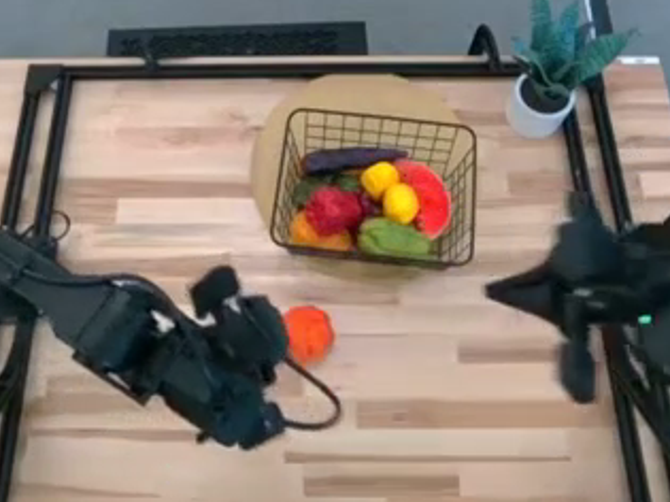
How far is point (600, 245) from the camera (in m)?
0.52
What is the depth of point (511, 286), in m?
0.61
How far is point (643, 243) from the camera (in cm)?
87.8
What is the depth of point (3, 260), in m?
0.59
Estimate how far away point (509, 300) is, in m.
0.61
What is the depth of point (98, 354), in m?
0.55
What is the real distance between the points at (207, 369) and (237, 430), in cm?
5.9
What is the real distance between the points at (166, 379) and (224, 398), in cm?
5.6
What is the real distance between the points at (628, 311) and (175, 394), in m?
0.38
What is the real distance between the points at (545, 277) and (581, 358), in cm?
8.9
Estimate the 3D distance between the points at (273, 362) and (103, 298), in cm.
23.1
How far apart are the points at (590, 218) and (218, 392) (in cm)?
32.6
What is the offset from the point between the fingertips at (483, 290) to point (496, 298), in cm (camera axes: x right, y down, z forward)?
0.9, 0.6, -1.0
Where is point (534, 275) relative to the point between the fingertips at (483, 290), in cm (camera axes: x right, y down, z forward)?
3.6, -1.9, -3.4
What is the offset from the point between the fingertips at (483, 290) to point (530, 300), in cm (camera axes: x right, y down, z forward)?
2.8, 0.1, -4.6
